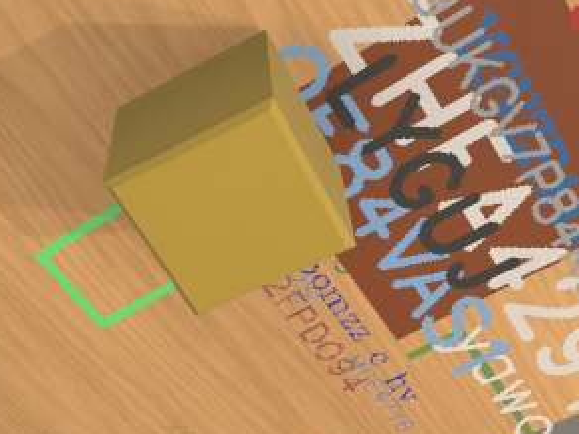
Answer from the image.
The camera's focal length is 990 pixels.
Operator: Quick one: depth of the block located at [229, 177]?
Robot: Around 19.2 centimeters.
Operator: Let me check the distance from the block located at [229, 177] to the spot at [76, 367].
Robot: Around 9.7 centimeters.
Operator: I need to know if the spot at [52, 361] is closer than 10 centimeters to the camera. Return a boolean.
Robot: False
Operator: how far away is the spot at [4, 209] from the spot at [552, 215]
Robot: Around 13.2 centimeters.
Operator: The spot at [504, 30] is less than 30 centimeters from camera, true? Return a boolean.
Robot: True
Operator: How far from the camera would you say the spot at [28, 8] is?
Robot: Around 21.1 centimeters.
